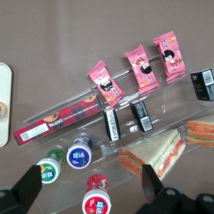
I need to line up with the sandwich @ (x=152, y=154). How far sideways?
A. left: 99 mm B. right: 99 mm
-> B. right: 99 mm
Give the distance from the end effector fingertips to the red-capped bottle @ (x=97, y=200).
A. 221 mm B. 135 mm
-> A. 221 mm
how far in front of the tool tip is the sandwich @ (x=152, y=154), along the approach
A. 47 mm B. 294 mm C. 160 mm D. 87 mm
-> C. 160 mm
